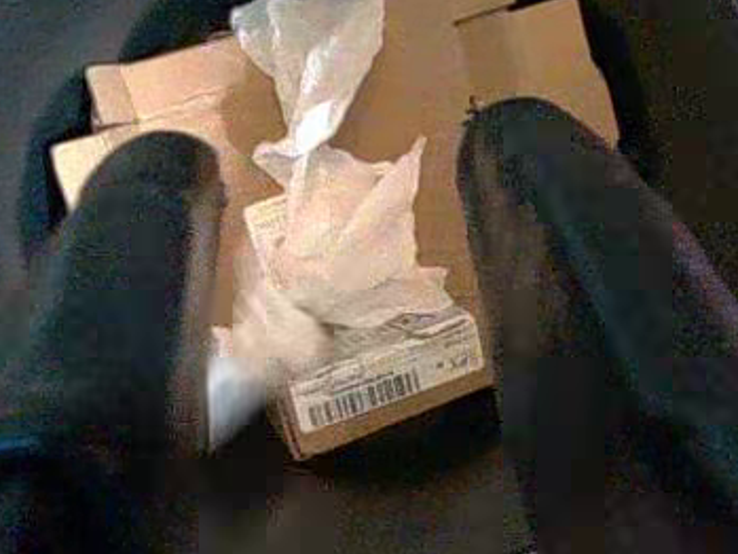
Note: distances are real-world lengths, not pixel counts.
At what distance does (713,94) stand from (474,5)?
0.379 ft

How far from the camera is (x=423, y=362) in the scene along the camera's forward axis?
15.83 inches

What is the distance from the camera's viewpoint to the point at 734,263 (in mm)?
312

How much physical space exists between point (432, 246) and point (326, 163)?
0.212 ft

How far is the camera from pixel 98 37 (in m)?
0.35

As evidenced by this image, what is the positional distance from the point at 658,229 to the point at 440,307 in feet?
1.13

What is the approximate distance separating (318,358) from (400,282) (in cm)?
5.4

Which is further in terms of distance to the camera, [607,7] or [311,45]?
[311,45]

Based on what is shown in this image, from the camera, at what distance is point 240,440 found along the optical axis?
37.8 cm

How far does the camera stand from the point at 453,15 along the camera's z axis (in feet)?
1.26

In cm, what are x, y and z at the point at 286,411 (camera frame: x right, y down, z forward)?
(-3.7, 6.0, 38.5)

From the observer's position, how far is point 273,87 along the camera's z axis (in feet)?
1.35

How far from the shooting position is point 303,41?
398 mm

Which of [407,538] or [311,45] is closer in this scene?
[407,538]

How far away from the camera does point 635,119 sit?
36.0 centimetres

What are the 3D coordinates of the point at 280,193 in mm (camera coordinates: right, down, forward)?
(-43, -40, 413)

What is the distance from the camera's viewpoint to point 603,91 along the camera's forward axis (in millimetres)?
362

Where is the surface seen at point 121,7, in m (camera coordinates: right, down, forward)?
(-0.105, -0.115, 0.357)

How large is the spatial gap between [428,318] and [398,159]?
0.08m

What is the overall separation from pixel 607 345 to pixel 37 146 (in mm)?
321
